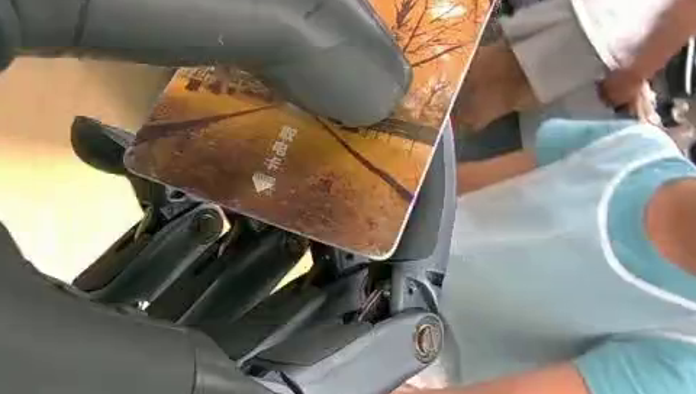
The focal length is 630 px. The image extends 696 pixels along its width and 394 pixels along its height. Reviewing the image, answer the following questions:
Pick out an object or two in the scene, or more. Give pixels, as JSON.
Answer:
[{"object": "card", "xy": [338, 133]}]

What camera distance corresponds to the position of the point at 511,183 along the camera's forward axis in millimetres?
887

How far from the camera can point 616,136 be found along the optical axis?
0.837 m

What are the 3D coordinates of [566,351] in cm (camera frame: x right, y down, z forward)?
(27.8, 19.7, 78.2)

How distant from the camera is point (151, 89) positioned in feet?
1.469

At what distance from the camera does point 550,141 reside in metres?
0.893

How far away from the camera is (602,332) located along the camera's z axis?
75.3 cm

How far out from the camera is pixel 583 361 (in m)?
0.733

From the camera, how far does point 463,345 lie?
2.854 ft

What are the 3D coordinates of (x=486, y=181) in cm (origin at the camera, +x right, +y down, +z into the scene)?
(20.8, -2.3, 92.6)

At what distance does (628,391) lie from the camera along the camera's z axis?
69.9cm
